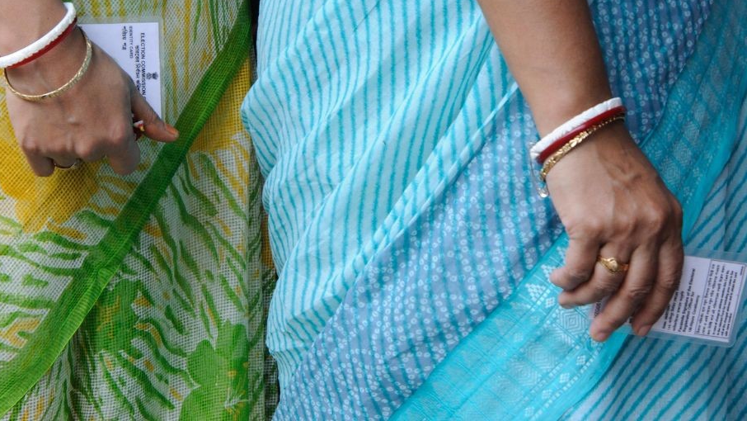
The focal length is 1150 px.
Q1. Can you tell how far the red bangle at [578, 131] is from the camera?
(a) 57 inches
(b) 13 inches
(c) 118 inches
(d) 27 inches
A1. d

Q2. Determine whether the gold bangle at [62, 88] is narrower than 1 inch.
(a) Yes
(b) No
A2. b

